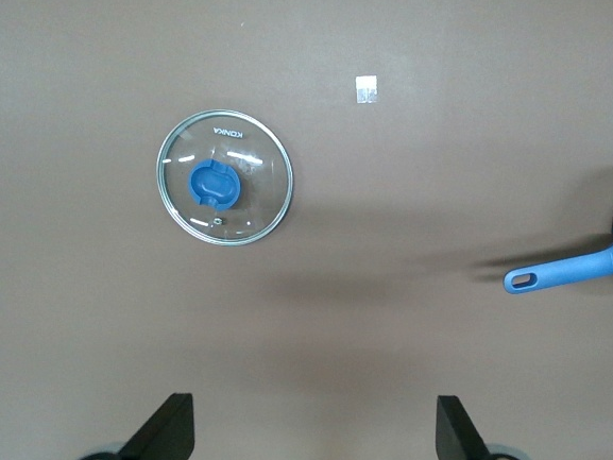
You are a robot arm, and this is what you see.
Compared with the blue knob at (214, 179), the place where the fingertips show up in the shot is lower.
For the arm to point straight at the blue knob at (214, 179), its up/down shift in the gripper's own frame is 4.5 inches up.
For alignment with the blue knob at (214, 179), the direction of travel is left.
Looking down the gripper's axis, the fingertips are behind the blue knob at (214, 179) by 13.4 inches.
